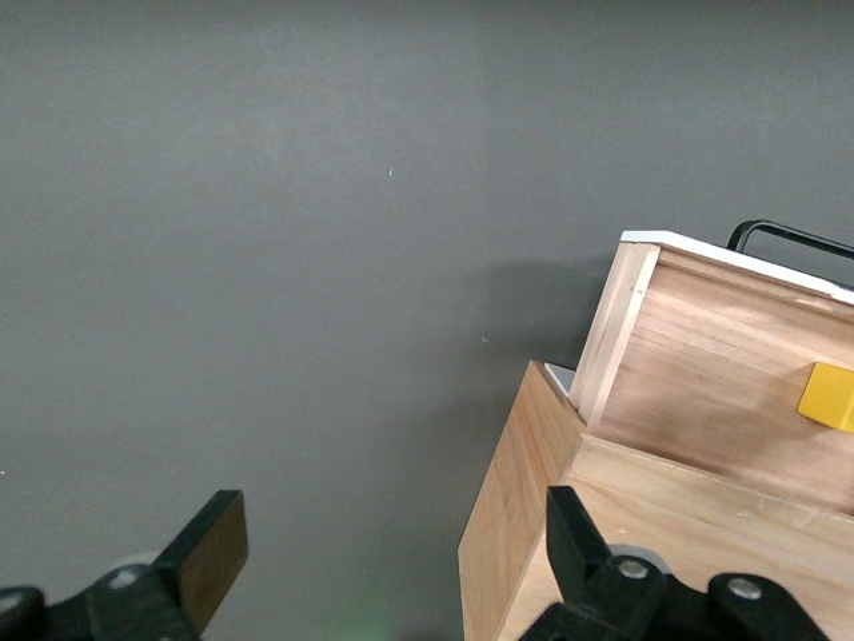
end effector to the block located at 826,397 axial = 0.260 m.
sideways alignment to the block located at 826,397 = Right: 0.337 m.
